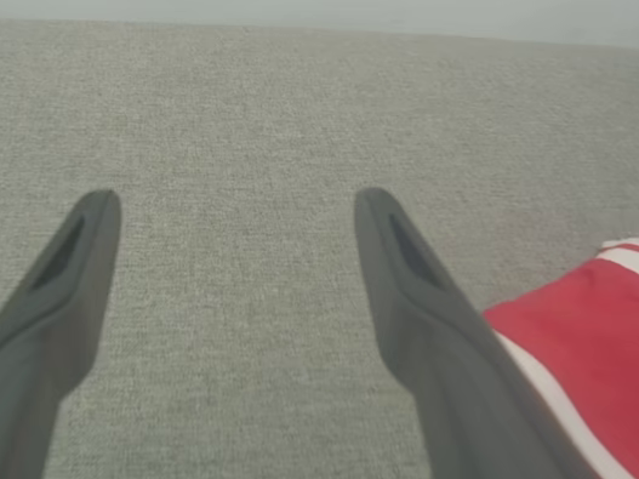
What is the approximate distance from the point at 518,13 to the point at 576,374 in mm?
507

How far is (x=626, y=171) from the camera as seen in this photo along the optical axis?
321 millimetres

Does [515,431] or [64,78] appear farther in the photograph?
[64,78]

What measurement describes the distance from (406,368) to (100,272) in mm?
46

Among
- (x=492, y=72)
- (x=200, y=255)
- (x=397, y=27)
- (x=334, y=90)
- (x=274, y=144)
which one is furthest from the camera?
(x=397, y=27)

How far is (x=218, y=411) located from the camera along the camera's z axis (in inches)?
7.58

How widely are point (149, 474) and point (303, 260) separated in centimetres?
9.8

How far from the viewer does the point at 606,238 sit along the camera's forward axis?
28.1 cm

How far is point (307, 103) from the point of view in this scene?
0.325 m

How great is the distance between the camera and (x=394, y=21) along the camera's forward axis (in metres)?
0.596

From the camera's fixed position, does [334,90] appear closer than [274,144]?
No

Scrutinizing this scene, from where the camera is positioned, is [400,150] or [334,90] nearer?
[400,150]

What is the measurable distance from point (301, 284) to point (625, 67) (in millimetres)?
340

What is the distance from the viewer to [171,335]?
0.681ft

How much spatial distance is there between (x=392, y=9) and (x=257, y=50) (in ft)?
0.872

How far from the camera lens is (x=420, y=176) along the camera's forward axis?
0.949 feet

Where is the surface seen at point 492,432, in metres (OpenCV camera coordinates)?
(0.018, 0.020, 0.068)

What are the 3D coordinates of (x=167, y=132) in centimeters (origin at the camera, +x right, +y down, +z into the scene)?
(-7.5, -5.3, 28.6)

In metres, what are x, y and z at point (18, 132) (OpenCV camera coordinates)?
(-0.145, -0.051, 0.269)

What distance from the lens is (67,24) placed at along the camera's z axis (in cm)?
38.3

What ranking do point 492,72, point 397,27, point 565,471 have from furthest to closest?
point 397,27
point 492,72
point 565,471

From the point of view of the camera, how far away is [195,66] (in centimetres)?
34.5

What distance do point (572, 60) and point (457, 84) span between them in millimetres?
122
